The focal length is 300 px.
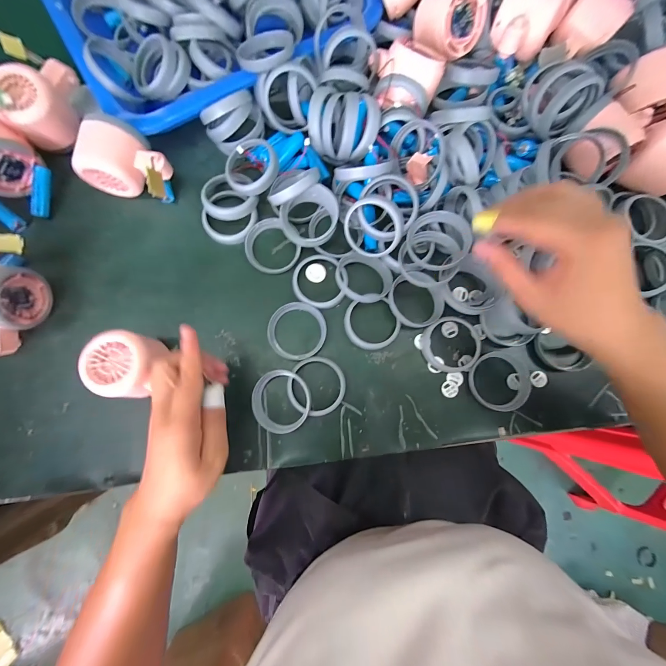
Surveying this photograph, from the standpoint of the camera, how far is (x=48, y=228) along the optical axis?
0.32 metres

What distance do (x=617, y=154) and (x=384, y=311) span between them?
10.68 inches

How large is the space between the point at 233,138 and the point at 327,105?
0.354 ft

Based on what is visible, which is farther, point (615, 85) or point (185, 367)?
point (615, 85)

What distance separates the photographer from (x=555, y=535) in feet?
3.35

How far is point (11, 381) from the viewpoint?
30.4 cm

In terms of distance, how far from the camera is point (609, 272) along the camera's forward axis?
0.624 feet

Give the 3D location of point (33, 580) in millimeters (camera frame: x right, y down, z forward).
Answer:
(-1001, 830, 990)

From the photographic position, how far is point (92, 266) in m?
0.31

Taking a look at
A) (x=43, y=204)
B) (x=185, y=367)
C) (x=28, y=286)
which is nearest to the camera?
(x=185, y=367)

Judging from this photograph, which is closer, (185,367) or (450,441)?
(185,367)

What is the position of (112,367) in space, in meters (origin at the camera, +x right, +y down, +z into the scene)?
(-0.188, 0.029, 0.251)

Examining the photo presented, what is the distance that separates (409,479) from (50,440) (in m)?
0.37

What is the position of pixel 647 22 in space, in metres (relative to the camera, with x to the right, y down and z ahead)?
(0.319, -0.316, 0.301)

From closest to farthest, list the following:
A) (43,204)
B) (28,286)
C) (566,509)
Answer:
(28,286) < (43,204) < (566,509)

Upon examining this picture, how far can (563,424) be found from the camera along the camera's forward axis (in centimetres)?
31.8

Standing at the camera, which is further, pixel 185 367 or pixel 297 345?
pixel 297 345

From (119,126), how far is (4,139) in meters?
0.11

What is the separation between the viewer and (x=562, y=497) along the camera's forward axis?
1.01m

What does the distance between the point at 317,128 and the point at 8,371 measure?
1.315 ft

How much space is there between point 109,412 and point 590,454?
1.05 meters

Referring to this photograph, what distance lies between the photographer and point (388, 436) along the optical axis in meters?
0.30

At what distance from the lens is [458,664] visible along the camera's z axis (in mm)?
156
